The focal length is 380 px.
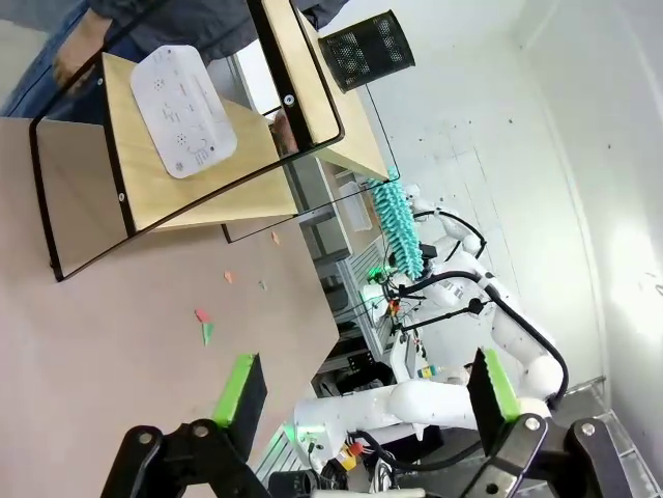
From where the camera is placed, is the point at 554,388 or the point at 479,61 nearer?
the point at 554,388

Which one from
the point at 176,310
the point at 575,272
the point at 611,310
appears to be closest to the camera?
the point at 176,310

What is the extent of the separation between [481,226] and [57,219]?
3519 millimetres

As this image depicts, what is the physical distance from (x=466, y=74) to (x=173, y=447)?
3.815 metres

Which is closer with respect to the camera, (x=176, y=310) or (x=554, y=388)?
(x=176, y=310)

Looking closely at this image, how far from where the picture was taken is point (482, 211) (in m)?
3.378

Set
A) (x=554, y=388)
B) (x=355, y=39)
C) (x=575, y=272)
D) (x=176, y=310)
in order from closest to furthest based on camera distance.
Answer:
1. (x=355, y=39)
2. (x=176, y=310)
3. (x=554, y=388)
4. (x=575, y=272)

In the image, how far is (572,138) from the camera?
107.07 inches

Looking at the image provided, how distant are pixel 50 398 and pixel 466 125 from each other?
365.1 centimetres

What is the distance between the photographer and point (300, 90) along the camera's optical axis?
251 millimetres

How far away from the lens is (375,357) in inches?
81.90

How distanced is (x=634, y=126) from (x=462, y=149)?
175.4 centimetres

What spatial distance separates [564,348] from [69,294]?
13.513 feet

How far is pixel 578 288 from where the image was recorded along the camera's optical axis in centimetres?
315.7

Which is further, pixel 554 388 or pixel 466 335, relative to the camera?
pixel 466 335

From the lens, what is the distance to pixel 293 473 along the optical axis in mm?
799

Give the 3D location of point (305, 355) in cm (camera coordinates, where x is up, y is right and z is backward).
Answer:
(-24.2, -6.6, -88.4)

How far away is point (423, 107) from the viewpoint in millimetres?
3382

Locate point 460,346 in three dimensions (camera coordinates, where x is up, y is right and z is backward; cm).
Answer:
(-91.5, 129.0, -356.4)

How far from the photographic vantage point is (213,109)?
34.9cm

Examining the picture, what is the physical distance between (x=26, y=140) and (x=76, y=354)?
26.9 cm

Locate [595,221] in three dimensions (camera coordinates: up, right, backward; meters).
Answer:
(0.300, 2.353, -2.783)

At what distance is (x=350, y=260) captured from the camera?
211.6cm
